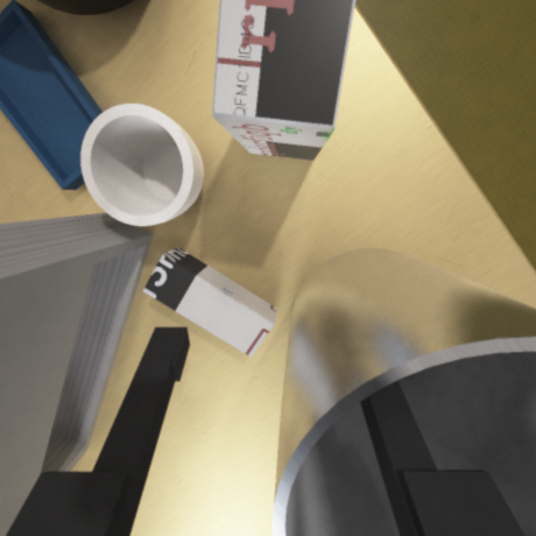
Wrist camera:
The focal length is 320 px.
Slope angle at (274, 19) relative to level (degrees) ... 0°
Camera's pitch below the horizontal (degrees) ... 76°
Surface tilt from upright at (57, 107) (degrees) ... 90°
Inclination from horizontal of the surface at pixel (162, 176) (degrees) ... 0°
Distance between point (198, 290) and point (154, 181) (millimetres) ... 66 millimeters
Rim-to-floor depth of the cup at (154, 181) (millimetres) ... 37 millimeters
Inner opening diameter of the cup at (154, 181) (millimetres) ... 41 millimeters
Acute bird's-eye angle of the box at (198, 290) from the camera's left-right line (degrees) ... 32°
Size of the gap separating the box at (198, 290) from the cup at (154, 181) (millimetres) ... 17 millimeters
